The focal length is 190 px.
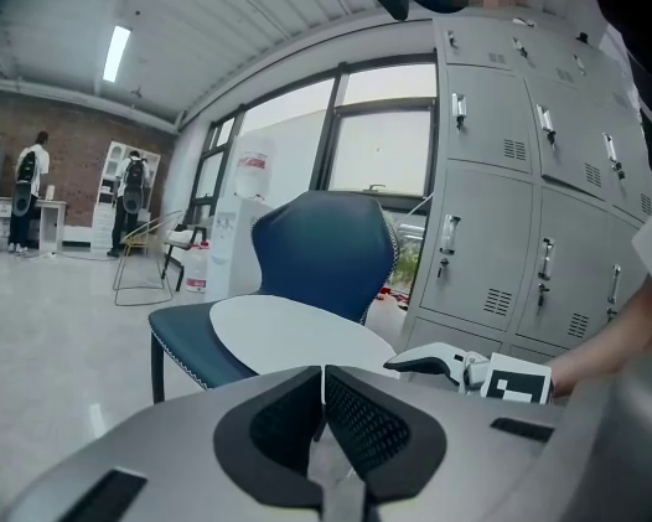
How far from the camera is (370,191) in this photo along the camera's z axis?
1403 mm

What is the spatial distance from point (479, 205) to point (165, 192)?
188.95 inches

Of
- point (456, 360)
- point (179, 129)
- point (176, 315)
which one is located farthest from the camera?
point (179, 129)

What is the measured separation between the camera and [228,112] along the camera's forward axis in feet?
8.555

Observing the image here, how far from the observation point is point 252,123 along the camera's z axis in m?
2.374

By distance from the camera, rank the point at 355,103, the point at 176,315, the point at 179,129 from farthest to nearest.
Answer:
1. the point at 179,129
2. the point at 355,103
3. the point at 176,315

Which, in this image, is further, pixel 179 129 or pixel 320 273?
pixel 179 129

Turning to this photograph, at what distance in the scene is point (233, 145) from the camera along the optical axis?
8.085 ft

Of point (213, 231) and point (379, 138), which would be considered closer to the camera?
point (213, 231)

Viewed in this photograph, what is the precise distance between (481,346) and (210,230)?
2215 millimetres

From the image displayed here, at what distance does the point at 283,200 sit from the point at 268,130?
1.104 meters

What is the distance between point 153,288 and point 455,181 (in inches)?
91.94

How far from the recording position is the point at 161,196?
3135 millimetres

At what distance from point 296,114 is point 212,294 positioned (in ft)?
7.104

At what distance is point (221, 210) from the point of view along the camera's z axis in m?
1.199

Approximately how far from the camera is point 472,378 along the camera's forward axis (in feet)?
0.466

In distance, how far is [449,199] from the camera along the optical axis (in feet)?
1.603

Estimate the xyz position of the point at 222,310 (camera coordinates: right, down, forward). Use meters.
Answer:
(-0.234, 0.110, 0.381)

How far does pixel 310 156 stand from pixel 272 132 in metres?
0.850

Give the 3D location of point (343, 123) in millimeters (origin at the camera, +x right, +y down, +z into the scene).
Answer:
(170, -1290, 1549)

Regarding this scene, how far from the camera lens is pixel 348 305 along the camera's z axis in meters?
0.531

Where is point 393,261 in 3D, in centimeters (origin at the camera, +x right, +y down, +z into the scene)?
(17.4, -0.1, 46.8)

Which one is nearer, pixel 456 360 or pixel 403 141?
pixel 456 360
